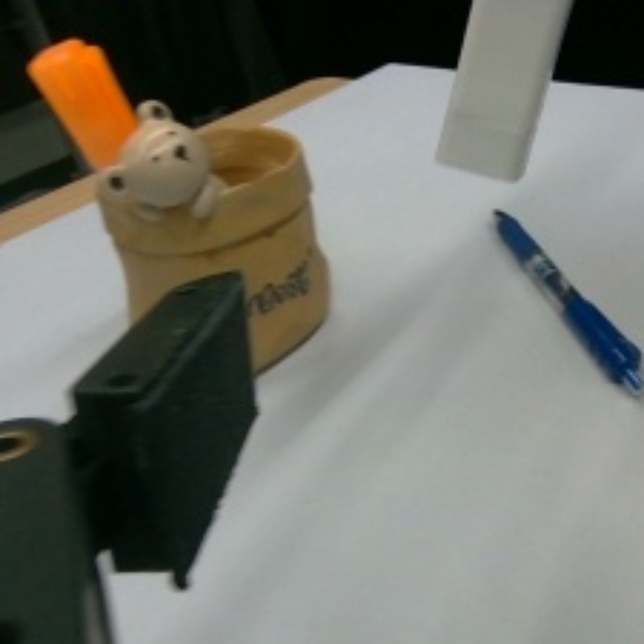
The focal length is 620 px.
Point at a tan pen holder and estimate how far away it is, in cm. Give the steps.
Location: (253, 236)
Edges: (128, 279), (313, 228)
Size in the image = √((313 - 128)² + (279 - 228)²) = 192 px
Real size ≈ 7.2 cm
Distance = focal length × real size / size in the image = 620 × 7.2 / 192 = 23.2 cm
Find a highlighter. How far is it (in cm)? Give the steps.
Location: (72, 78)
Edges: (59, 119), (116, 81)
Size in the image = √((116 - 59)² + (119 - 81)²) = 69 px
Real size ≈ 2.3 cm
Distance = focal length × real size / size in the image = 620 × 2.3 / 69 = 20.7 cm
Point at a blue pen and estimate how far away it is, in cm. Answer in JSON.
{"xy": [616, 353], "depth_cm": 23.5}
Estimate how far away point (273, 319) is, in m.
0.24
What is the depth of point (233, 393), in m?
0.10
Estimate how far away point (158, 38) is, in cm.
221.3
